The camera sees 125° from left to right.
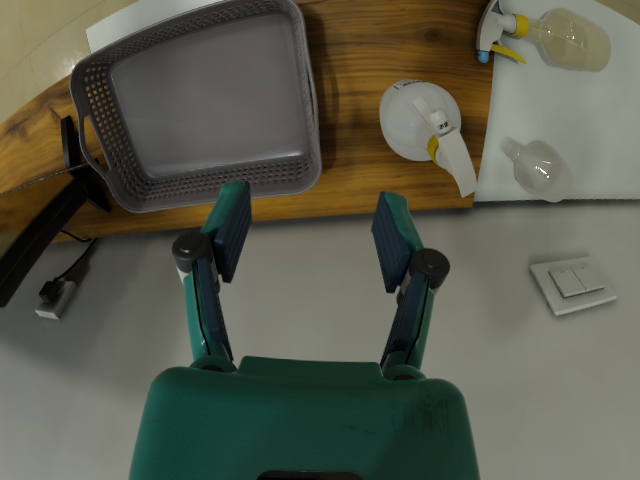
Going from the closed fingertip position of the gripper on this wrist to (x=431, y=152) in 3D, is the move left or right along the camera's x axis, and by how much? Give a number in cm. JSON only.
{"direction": "right", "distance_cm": 10.9}

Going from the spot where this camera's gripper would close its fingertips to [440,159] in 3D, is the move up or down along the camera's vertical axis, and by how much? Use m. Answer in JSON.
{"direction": "up", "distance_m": 0.063}

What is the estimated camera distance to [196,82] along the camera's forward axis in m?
0.34

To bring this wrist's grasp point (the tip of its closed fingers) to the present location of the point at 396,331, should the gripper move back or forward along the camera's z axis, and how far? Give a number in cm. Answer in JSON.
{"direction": "back", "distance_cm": 5.2}

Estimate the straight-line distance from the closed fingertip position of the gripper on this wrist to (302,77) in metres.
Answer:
0.27

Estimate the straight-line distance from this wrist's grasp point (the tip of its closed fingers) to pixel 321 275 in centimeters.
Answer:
28.6

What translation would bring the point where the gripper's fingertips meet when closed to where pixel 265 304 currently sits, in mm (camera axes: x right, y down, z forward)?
(-70, 97, 249)

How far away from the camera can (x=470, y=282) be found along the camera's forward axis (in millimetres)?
371

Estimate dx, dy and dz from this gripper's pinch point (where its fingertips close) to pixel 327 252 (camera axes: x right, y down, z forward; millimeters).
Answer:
(15, 29, 314)

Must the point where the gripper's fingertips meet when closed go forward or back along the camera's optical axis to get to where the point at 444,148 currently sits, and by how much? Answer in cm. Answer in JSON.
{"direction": "forward", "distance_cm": 5.9}

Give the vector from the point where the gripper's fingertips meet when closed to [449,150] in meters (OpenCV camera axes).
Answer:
(0.099, -0.057, 0.060)

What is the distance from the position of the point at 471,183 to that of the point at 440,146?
46 mm

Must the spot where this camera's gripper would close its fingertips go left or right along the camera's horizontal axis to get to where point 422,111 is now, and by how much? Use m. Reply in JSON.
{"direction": "right", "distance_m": 0.092}

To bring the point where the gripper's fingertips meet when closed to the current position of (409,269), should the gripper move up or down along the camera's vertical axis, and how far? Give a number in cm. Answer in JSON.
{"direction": "down", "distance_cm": 2.1}

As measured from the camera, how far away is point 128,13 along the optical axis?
0.27 metres

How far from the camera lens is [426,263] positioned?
100 mm

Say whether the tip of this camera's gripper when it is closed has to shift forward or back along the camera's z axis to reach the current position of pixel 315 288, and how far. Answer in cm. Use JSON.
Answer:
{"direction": "forward", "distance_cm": 26.2}

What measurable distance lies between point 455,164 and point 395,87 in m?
0.17

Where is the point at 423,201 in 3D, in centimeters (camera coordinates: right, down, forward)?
(17.6, -6.5, 47.4)

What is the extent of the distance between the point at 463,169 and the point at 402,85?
15.5cm
